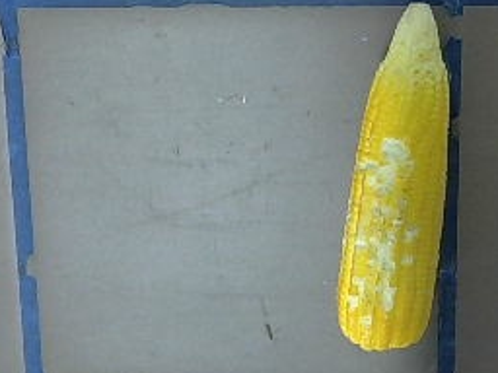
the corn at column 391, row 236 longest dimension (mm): 180
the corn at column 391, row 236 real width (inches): 2
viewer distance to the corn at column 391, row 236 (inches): 17
